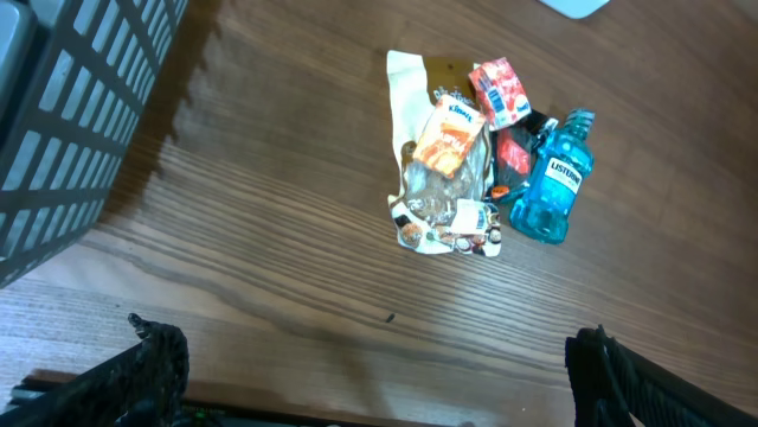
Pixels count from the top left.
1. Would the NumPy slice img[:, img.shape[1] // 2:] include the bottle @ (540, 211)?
yes
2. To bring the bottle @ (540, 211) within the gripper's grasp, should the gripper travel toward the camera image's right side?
yes
